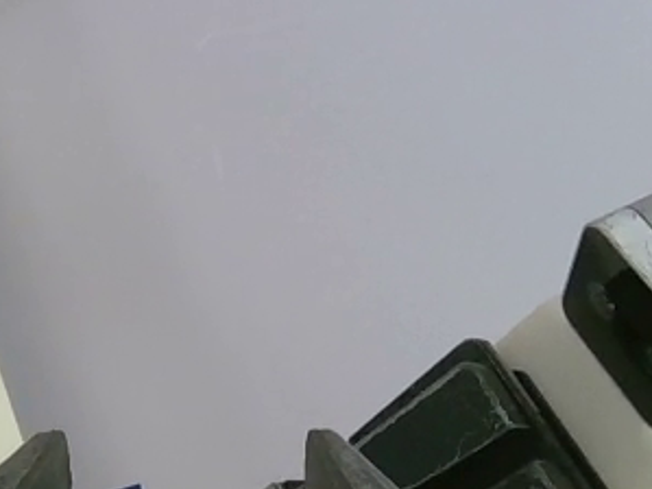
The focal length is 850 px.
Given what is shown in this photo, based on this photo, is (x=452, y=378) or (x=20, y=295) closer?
(x=452, y=378)

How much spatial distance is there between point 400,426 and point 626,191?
0.533m

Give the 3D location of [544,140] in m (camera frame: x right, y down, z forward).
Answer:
(0.168, -0.079, 0.715)

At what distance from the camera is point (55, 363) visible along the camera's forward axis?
0.712m

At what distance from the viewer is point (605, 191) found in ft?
2.296

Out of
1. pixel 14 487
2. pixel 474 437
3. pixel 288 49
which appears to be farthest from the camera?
pixel 288 49

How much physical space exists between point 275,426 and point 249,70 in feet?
1.007

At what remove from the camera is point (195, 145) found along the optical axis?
2.448 feet

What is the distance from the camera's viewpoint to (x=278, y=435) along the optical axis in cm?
68.0

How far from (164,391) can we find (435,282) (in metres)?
0.238

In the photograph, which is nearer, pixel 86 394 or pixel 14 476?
pixel 14 476

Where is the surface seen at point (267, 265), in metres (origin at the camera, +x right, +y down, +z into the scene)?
(-0.050, 0.018, 0.714)

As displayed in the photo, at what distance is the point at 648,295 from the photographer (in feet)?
0.627

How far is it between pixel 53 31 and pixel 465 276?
0.435 m

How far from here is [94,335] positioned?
0.715 metres

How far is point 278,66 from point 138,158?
144 millimetres

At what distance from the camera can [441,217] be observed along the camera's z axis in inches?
27.91

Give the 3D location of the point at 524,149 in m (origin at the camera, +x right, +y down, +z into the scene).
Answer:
(0.154, -0.073, 0.715)

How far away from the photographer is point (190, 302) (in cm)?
71.4

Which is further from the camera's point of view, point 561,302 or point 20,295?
point 20,295

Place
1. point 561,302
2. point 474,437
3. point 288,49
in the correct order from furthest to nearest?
point 288,49
point 561,302
point 474,437

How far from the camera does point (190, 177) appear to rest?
740mm

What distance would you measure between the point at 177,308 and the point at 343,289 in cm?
14.0
